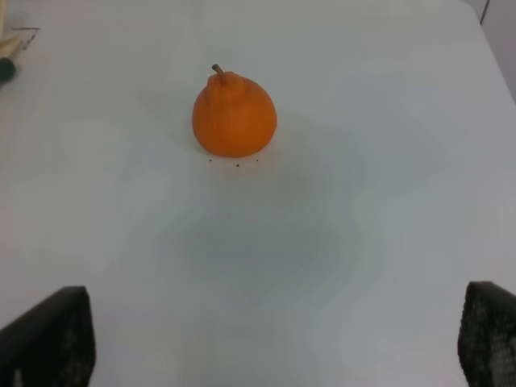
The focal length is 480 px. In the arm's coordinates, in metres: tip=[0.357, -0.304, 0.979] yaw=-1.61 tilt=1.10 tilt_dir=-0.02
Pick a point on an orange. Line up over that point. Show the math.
Orange: pixel (233, 118)
Where the gripper would land: below the image
Error right in the image ~ -0.030 m
Error up in the image ~ 0.291 m
Image right, in the arm's axes = (cos(yaw), sin(yaw)) = (cos(-1.61), sin(-1.61)) = (-0.039, -0.999)
Image up, in the arm's axes = (-sin(yaw), cos(yaw)) = (0.999, -0.039)
Move = error right * image right + error up * image up = -0.030 * (-0.039, -0.999) + 0.291 * (0.999, -0.039) = (0.292, 0.019) m
New position = tip + move = (0.357, -0.304) + (0.292, 0.019) = (0.649, -0.285) m
Length of the move = sqrt(0.292**2 + 0.019**2) = 0.293 m
Lined up before moving (within 0.02 m)? 0.293 >= 0.02, so no
